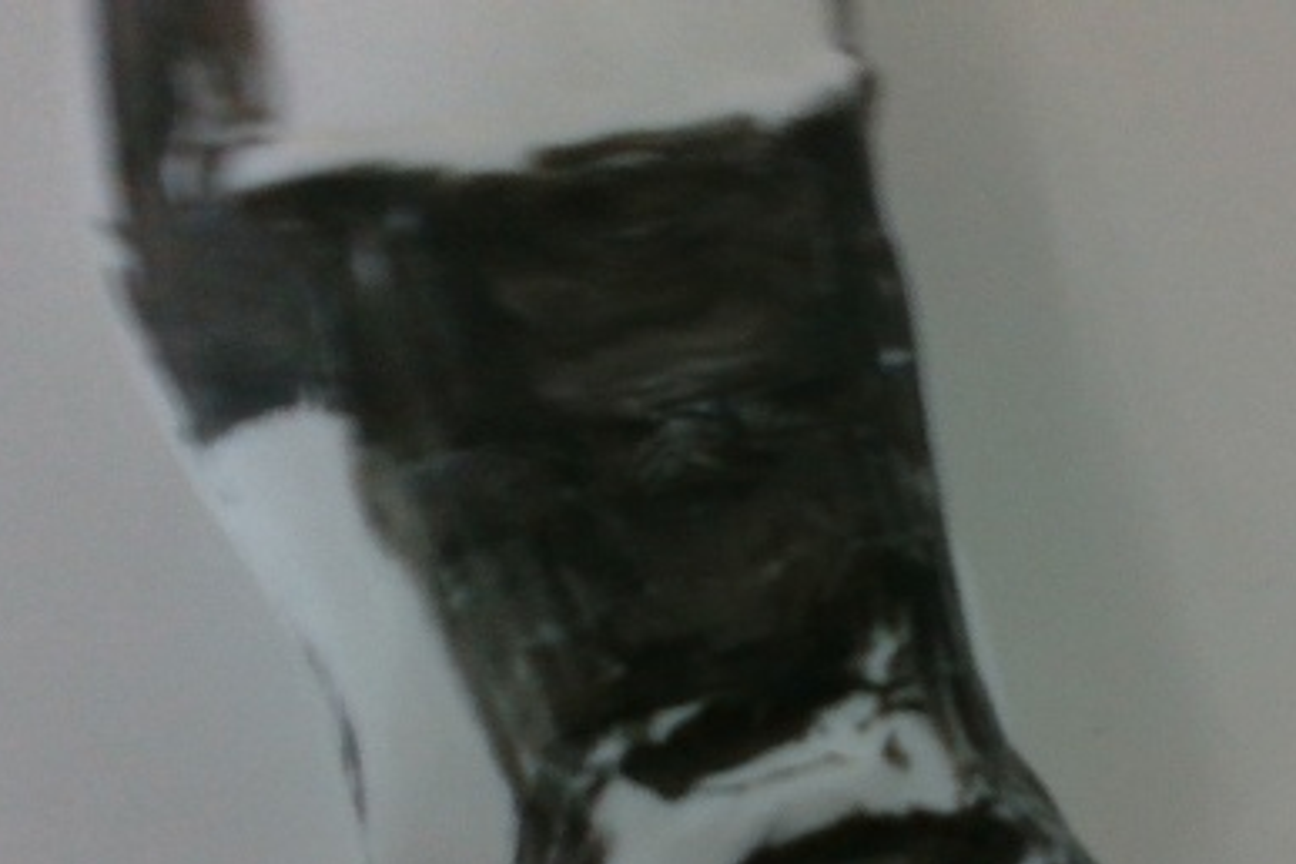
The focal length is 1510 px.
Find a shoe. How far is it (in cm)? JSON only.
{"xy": [661, 604], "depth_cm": 8.9}
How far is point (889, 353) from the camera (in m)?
0.099
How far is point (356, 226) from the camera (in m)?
0.086
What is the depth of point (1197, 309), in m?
0.167
